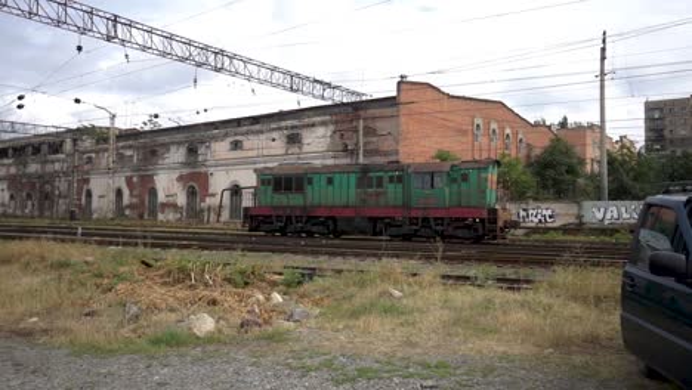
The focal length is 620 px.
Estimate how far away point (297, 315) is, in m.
8.449
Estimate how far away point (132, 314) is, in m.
8.516
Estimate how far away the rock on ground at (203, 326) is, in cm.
753.9
